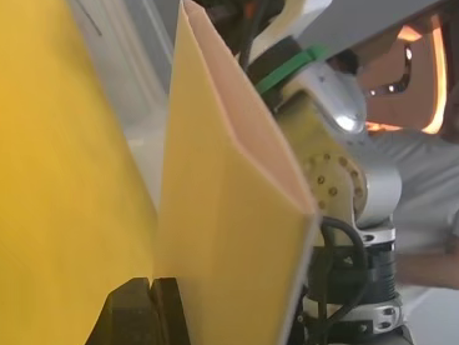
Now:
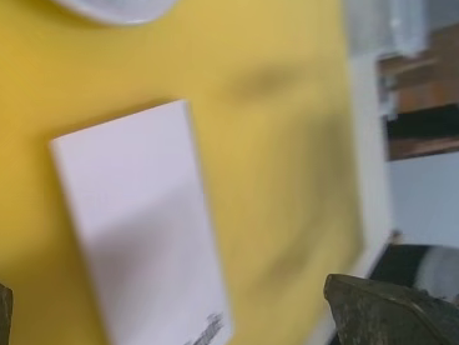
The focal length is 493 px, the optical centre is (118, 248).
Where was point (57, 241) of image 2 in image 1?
out of view
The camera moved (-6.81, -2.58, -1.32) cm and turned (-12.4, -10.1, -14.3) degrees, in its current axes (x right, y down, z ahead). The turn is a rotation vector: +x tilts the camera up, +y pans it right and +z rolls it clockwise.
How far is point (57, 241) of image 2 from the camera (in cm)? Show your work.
Same point in image 1: out of view, so can't triangulate
Depth by eye: about 10.9 cm
